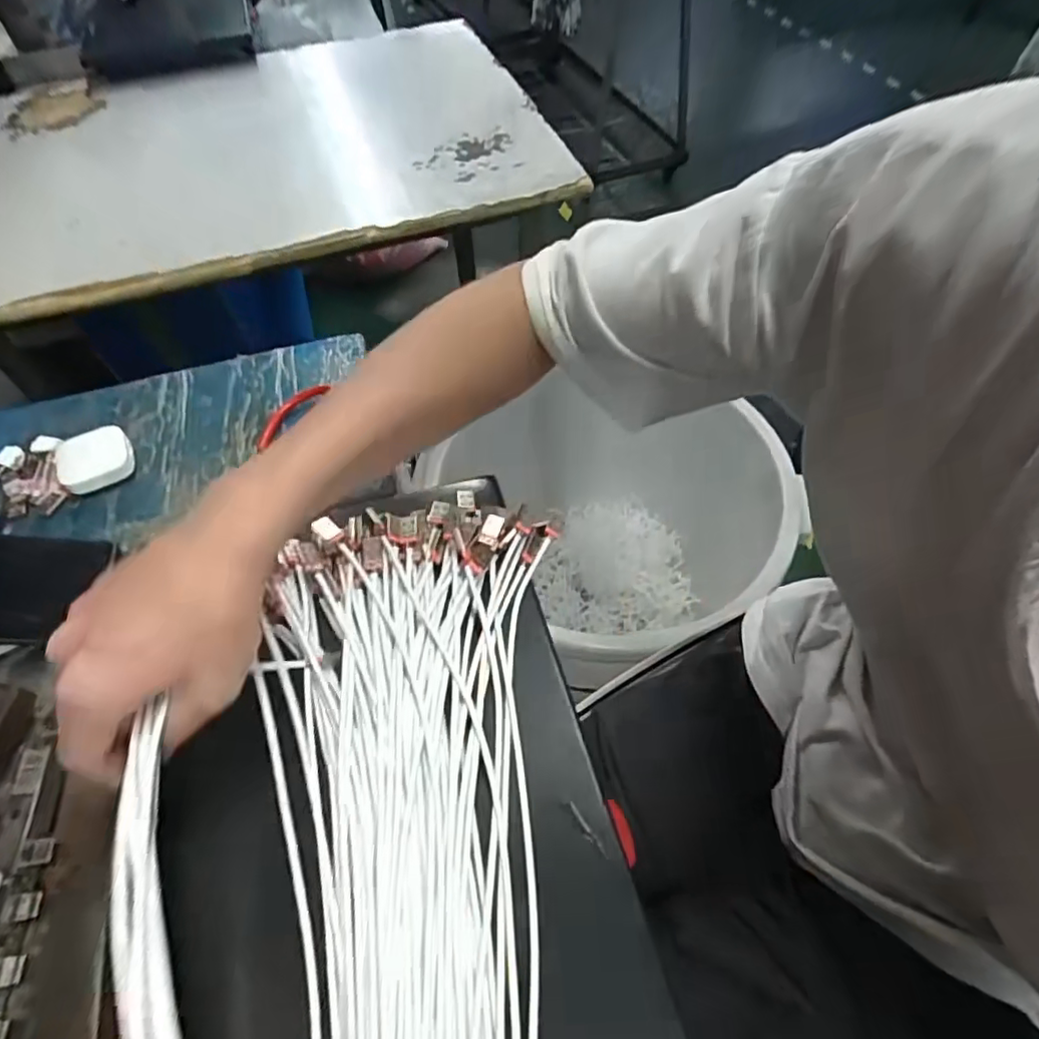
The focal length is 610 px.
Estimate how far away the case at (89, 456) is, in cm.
45.8
